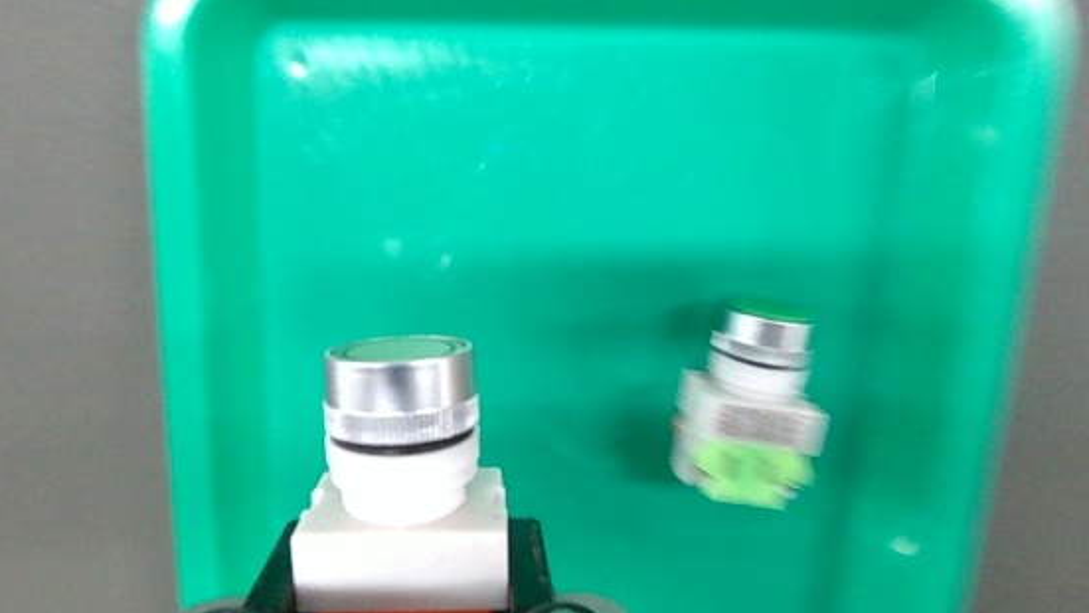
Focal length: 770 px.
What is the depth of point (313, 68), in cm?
24.9
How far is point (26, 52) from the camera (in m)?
0.255
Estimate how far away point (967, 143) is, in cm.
22.6
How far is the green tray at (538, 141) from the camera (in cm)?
23.3
